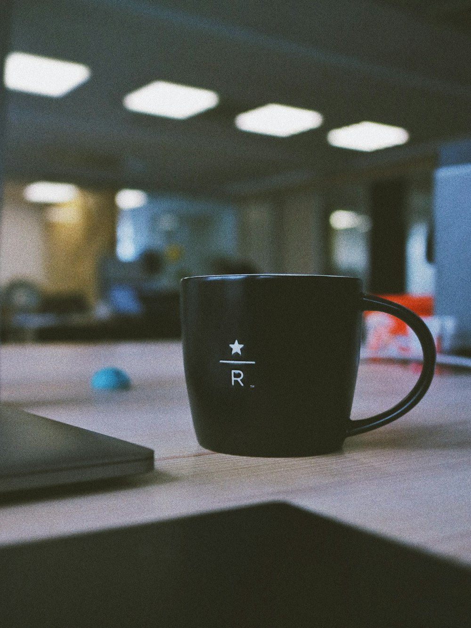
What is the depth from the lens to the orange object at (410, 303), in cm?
88.3
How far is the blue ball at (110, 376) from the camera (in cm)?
58.0
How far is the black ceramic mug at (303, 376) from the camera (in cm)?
30.8
